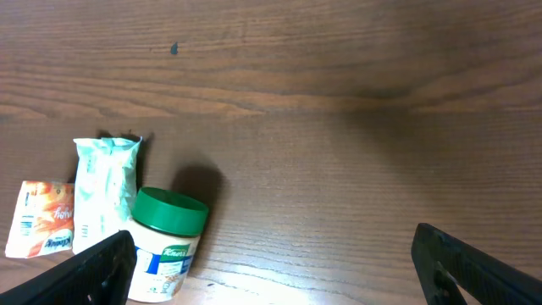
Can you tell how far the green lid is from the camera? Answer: About 22.5 centimetres
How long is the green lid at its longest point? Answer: About 6.1 centimetres
